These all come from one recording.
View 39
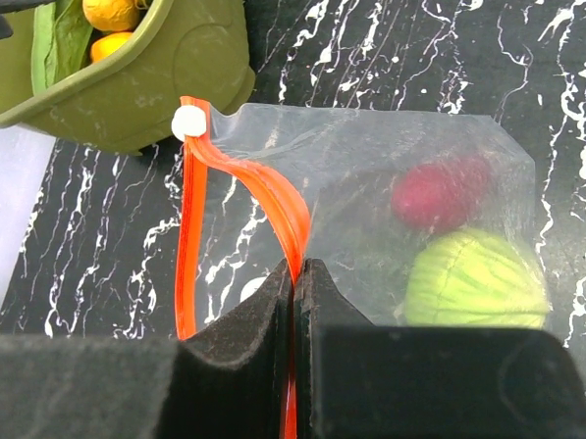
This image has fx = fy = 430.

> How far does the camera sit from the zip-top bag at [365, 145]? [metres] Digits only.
0.418
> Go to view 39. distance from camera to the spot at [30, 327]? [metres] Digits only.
0.604
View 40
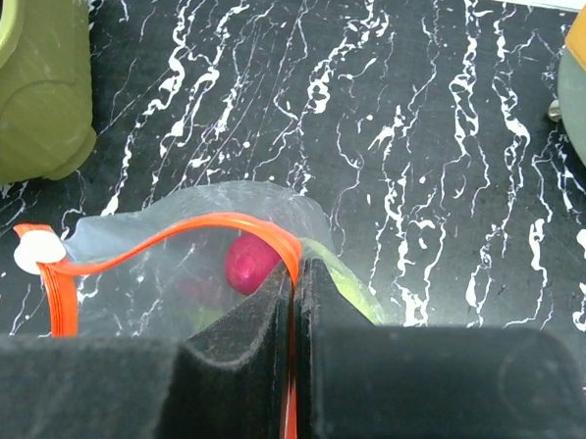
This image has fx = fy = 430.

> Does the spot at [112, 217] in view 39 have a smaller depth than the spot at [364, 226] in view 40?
Nope.
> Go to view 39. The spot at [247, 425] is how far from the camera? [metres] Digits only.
0.061
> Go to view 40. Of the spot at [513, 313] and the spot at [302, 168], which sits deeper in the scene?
spot at [302, 168]
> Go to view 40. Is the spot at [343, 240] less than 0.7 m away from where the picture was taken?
Yep.
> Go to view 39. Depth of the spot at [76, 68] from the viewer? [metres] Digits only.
0.481
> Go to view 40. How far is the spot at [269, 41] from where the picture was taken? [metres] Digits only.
0.503
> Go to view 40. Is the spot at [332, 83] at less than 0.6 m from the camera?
Yep.
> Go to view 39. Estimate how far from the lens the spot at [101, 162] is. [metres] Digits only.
0.603
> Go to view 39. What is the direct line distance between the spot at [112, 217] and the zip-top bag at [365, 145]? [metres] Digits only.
0.350
